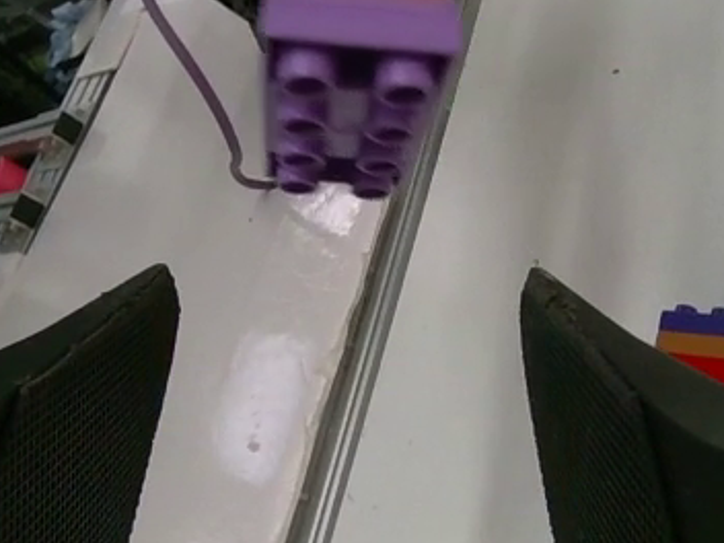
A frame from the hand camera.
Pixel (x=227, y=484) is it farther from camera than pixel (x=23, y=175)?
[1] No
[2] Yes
[1]
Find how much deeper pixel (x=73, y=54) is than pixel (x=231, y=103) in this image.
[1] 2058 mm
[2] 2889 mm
[1]
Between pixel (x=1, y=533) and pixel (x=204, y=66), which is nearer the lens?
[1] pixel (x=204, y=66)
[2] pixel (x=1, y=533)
[2]
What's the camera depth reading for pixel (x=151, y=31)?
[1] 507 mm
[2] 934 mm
[2]
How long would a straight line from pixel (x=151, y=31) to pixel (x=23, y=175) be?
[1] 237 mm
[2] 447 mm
[1]
